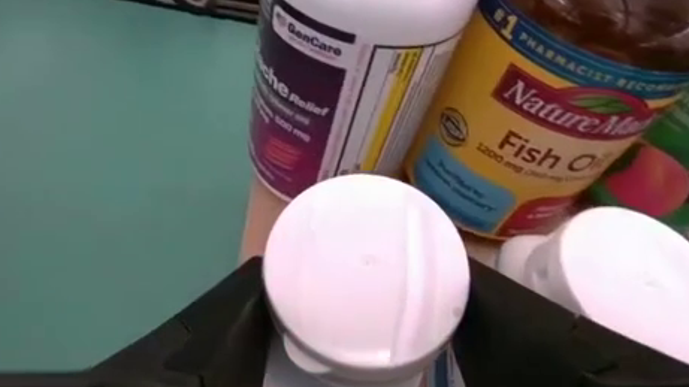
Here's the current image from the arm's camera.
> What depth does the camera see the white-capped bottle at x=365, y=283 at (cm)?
8.7 cm
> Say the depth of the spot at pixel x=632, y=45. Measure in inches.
5.0 in
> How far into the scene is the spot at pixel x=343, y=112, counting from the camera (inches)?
5.7 in
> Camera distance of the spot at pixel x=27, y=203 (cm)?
32.4 cm
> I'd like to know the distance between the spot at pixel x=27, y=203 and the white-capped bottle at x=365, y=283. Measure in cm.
32.9 cm
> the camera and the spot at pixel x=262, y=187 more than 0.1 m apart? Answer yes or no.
yes
